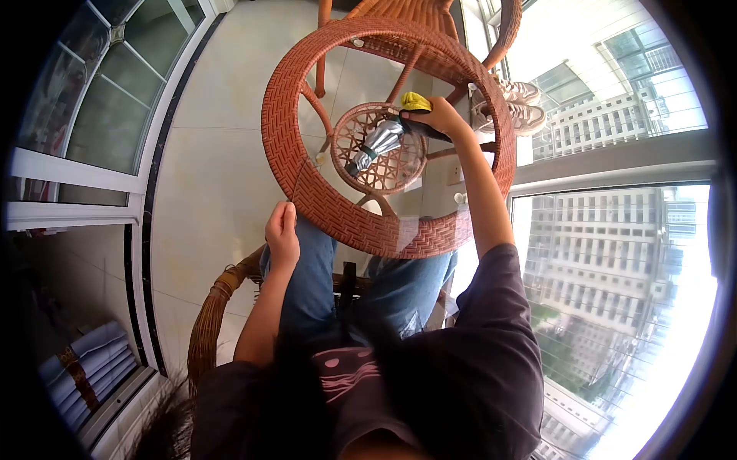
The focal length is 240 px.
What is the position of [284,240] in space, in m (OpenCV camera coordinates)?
(-0.129, 0.024, 0.353)

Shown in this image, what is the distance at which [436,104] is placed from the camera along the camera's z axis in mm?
370

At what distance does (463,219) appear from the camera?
0.435 meters

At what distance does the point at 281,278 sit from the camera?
35.1cm

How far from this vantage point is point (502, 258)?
0.264 meters

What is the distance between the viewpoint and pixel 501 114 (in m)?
0.447

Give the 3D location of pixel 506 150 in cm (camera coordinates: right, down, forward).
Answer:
(32.0, -17.1, 45.2)

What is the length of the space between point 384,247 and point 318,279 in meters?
0.141

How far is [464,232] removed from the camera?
437mm

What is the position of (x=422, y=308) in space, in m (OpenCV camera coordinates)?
(0.117, 0.175, 0.463)

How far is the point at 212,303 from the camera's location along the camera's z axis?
325 mm

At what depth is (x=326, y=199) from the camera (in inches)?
15.30

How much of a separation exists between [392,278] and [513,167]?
380 millimetres

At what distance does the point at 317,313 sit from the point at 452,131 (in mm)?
424

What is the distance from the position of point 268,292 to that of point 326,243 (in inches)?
5.77

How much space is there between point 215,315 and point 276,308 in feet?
0.382

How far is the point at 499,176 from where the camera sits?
44.9cm
